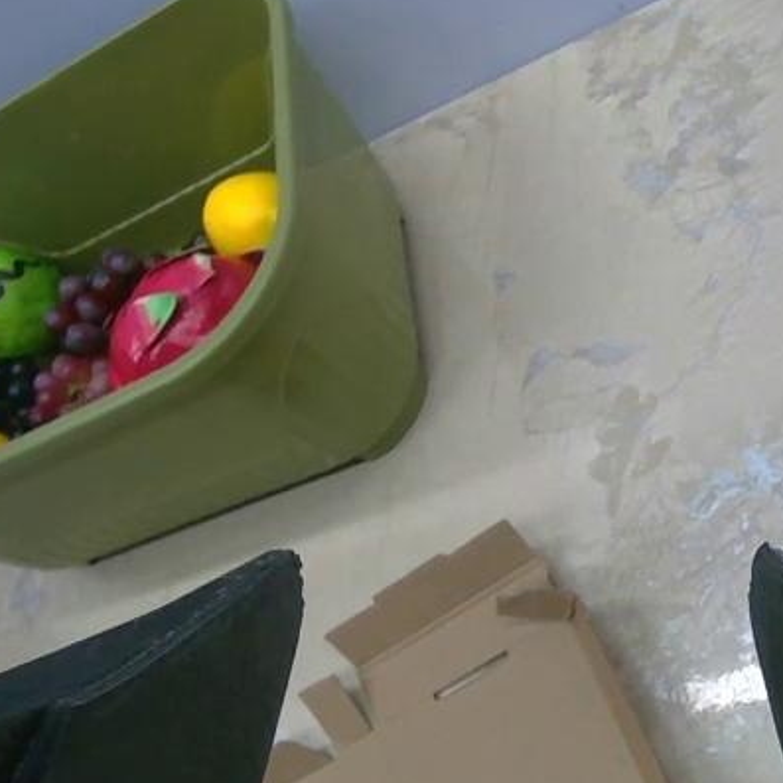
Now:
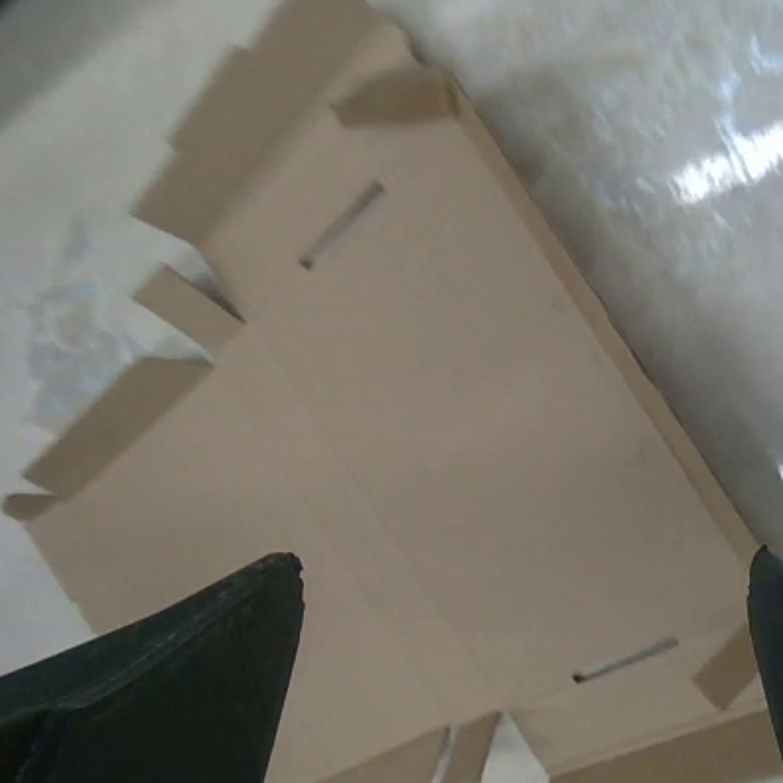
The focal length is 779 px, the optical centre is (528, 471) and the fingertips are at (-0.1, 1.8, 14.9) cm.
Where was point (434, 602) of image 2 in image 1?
out of view
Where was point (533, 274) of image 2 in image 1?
[605, 734]
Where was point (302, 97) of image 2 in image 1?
[472, 591]
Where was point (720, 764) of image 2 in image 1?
out of view
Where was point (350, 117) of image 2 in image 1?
[504, 609]
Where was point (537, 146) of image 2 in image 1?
[620, 649]
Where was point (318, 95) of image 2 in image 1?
[483, 592]
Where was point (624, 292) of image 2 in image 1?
[670, 759]
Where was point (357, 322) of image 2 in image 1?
[464, 745]
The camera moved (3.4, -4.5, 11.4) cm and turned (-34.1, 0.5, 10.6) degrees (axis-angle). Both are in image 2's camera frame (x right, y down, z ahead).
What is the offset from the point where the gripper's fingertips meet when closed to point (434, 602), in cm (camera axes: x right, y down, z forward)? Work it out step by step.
Match in image 1: out of view, so can't triangulate
Depth by eye ≈ 32.9 cm
Right of the camera = (x − centre x) × depth ÷ focal length = (434 − 528) × 32.9 ÷ 779 = -4.0 cm
Down from the camera = (y − centre y) × depth ÷ focal length = (602 − 471) × 32.9 ÷ 779 = 5.5 cm
From the fingertips = (right, down, depth) − fingertips = (-4.0, 5.5, 32.9) − (-0.1, 1.8, 14.9) = (-3.9, 3.7, 18.0) cm
Between the fingers? no
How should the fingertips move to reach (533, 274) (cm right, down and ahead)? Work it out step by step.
Match in image 1: (605, 734)
Lens distortion: small
Corrected for the turn = (605, 734) rotated by (34.1, -0.5, -10.6) degrees = (600, 240)
Shift in x = 600 − 533 = 67 px
Pixels from centre = 600 − 528 = 72 px
Depth = (focal length × move right − pixels from centre × move ahead) ÷ shift = (779 × 3.4 − 72 × 11.4) ÷ 67 = (2648.6 − 820.8) ÷ 67 = 1827.8 ÷ 67 = 27.3 cm
Right of the camera = (x − centre x) × depth ÷ focal length = (533 − 528) × 27.3 ÷ 779 = 0.2 cm
Down from the camera = (y − centre y) × depth ÷ focal length = (274 − 471) × 27.3 ÷ 779 = -6.9 cm
From the fingertips = (right, down, depth) − fingertips = (0.2, -6.9, 27.3) − (-0.1, 1.8, 14.9) = (0.3, -8.7, 12.4) cm
Between the fingers? no
